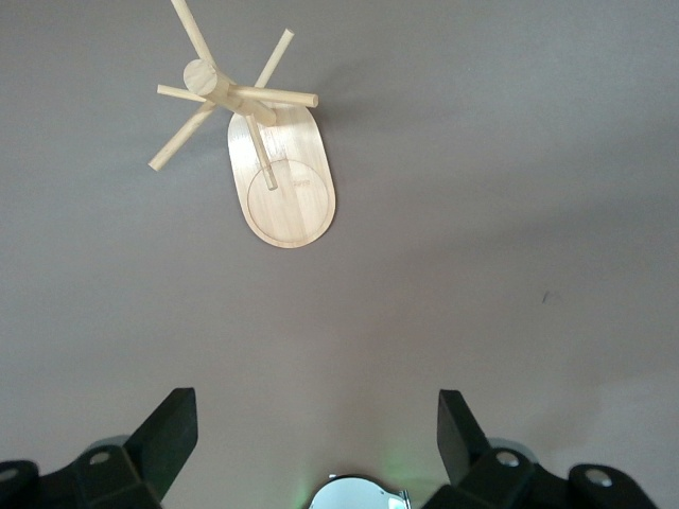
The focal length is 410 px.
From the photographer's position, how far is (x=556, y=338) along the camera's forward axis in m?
0.66

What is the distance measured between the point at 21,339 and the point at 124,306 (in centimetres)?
18.1

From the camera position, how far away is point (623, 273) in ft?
2.09

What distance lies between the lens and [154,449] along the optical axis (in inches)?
4.64

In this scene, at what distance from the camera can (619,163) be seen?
0.60m

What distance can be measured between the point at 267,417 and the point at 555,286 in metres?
0.51

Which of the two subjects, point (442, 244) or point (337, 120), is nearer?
point (337, 120)

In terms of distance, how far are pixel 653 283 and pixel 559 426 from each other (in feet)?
0.92

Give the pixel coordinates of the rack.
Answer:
[278, 175]

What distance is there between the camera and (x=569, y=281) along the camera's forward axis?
0.64 m

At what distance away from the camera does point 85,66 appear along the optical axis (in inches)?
22.18

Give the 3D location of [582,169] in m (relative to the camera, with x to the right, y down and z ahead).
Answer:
(0.353, -0.132, 0.601)

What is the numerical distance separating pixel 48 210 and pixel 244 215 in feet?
0.97

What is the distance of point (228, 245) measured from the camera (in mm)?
622

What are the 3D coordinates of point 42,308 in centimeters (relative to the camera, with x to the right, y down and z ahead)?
(-47.3, 7.7, 64.2)

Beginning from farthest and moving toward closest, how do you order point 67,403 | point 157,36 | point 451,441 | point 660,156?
point 67,403 → point 660,156 → point 157,36 → point 451,441

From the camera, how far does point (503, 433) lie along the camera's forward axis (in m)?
0.70

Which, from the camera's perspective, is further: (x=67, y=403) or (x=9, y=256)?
(x=67, y=403)
